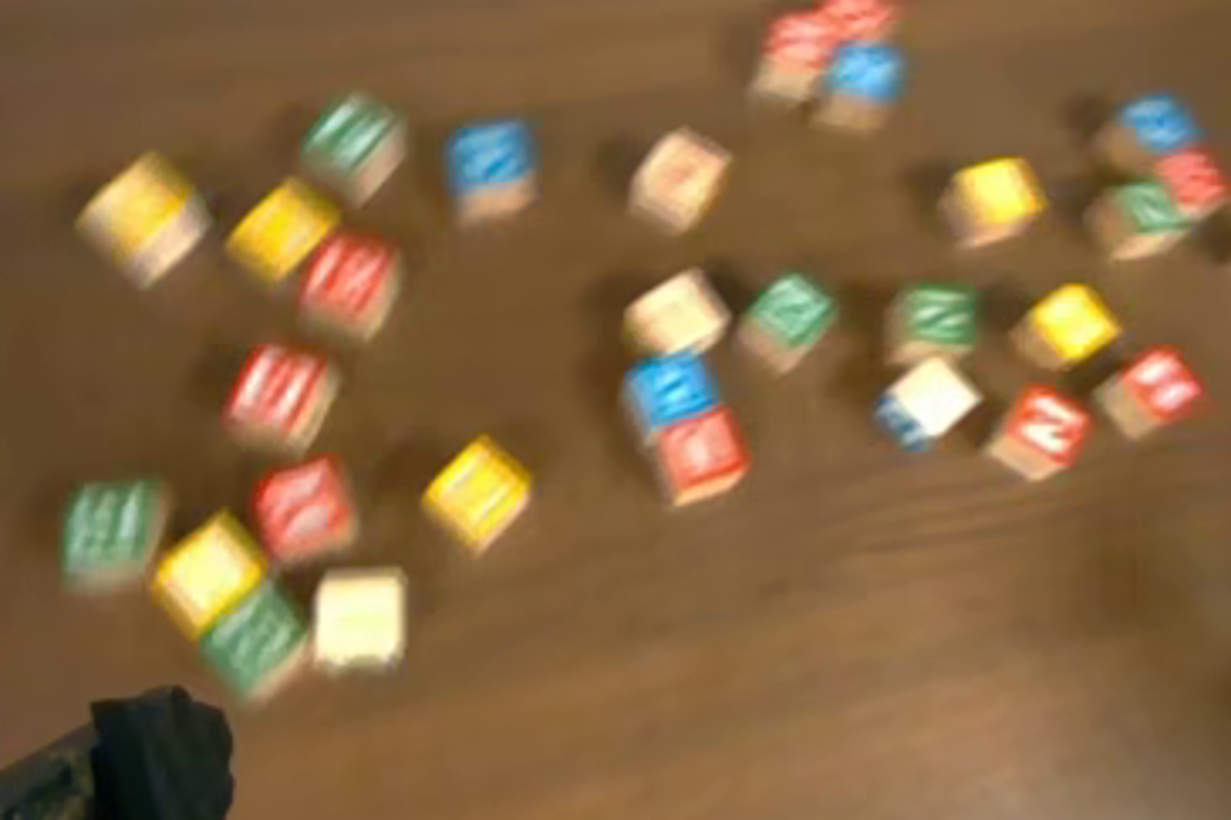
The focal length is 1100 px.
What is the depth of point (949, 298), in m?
0.531
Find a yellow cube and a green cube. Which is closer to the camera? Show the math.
Yellow cube: at (291, 221), depth ≈ 48.9 cm
Green cube: at (119, 511), depth ≈ 43.5 cm
Compare the depths: 43.5 < 48.9
Closer: green cube
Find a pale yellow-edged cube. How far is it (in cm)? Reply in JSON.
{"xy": [146, 221], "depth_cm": 47.9}
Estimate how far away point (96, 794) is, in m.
0.077
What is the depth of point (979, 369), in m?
0.556
